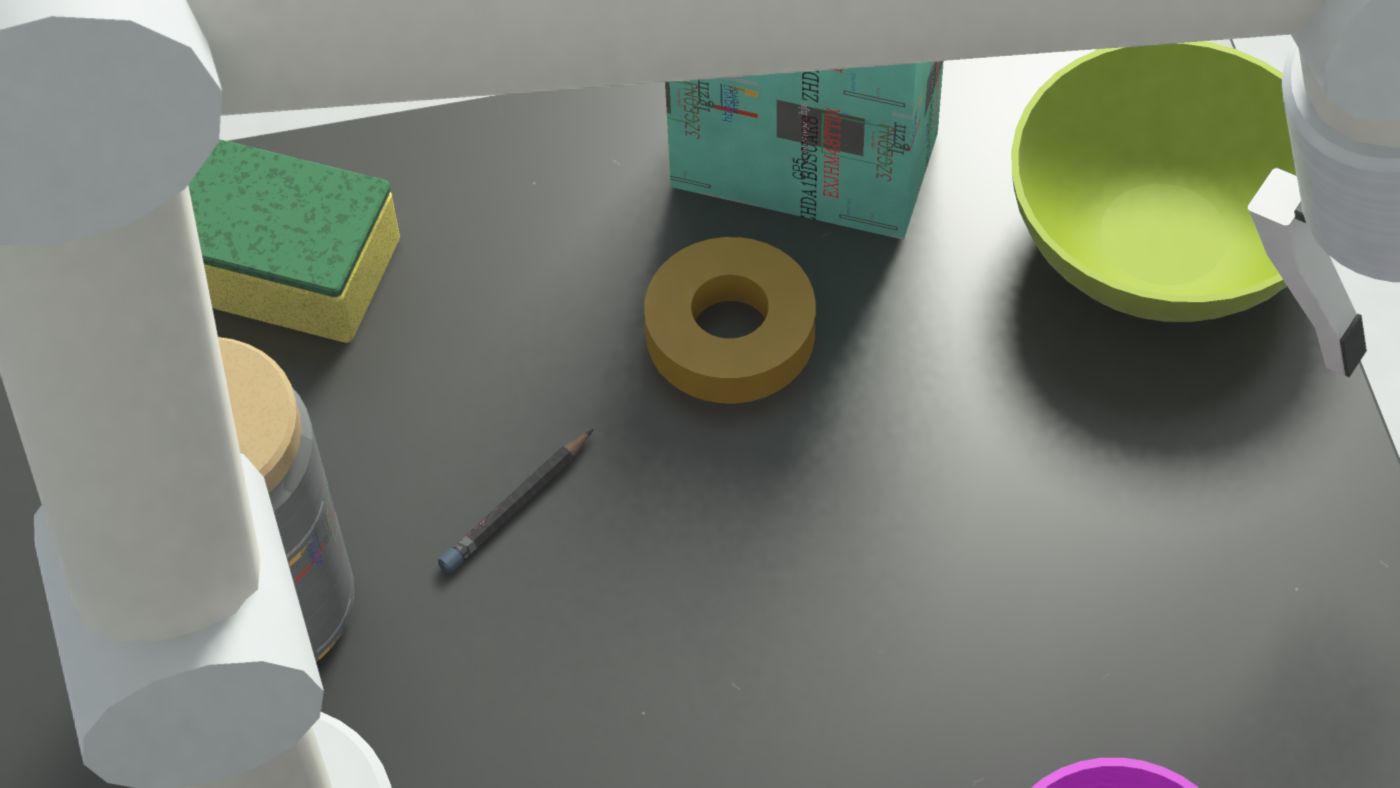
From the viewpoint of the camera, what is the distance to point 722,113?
1.103 meters

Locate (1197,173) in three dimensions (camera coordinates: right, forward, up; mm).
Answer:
(213, 1148, 95)

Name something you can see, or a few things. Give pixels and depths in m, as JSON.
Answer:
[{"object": "bowl", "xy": [1155, 177], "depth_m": 1.148}, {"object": "sponge", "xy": [291, 238], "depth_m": 1.098}]

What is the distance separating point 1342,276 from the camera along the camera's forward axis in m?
2.086

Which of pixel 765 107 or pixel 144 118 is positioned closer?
pixel 144 118

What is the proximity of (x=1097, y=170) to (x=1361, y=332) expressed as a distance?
0.186m

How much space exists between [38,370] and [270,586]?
160 millimetres

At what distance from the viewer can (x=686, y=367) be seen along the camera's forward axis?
108.4cm

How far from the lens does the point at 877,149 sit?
109.2 cm

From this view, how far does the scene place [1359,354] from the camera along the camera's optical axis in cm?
100.2

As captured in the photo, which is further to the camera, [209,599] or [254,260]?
[254,260]

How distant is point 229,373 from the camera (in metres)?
0.944

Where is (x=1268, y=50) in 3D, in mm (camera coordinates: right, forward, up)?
(470, 2211, 284)

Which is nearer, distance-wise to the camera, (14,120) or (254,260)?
(14,120)

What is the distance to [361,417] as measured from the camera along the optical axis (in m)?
1.097

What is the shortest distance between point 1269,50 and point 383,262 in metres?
1.259

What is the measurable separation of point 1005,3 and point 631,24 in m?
0.104

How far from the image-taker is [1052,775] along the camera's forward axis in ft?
2.963
